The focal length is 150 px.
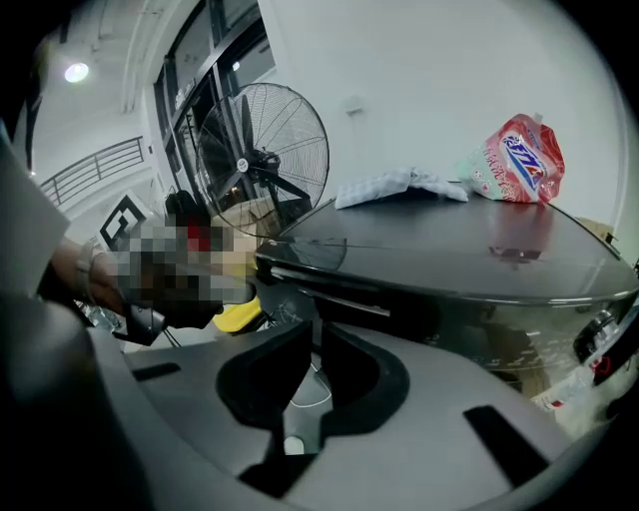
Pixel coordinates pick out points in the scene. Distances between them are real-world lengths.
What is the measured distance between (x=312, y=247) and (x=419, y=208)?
191mm

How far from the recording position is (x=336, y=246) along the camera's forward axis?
177 millimetres

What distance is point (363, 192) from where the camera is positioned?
281 mm

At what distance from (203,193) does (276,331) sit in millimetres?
3053

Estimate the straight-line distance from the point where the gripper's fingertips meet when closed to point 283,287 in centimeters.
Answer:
8.4

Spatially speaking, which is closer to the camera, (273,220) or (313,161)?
(313,161)

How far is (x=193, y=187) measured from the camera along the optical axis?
2087mm

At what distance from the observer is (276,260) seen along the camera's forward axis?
186 mm

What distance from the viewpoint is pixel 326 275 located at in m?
0.140

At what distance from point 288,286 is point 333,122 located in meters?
0.870

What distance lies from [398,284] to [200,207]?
3.179 metres

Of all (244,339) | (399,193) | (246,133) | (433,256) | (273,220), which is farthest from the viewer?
(273,220)

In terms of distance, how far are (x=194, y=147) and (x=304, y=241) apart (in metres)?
2.714

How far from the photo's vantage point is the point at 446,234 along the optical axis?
0.140 m

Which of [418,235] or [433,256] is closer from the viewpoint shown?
[433,256]

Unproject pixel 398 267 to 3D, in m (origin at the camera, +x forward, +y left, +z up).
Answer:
(0.118, -0.067, -0.014)

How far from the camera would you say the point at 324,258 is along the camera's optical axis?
0.159m

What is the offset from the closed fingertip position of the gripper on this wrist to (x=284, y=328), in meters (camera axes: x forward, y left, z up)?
(-0.015, 0.016, 0.002)

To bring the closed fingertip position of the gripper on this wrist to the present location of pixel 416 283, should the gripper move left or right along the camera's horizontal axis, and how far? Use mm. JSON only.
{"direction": "right", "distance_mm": 78}

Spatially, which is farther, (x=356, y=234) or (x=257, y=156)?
(x=257, y=156)

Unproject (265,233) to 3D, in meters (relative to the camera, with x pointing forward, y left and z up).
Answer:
(1.202, 0.452, 0.149)

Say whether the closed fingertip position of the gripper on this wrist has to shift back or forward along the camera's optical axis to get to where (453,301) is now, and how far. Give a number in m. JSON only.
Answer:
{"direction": "back", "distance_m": 0.026}

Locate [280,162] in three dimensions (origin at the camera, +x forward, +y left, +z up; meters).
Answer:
(0.674, 0.196, 0.443)

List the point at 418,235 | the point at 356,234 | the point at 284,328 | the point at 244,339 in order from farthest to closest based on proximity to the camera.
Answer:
the point at 356,234, the point at 418,235, the point at 284,328, the point at 244,339

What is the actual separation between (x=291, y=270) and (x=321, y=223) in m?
0.124

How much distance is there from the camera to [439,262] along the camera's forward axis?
108mm

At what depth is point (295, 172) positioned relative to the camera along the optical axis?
0.677 meters
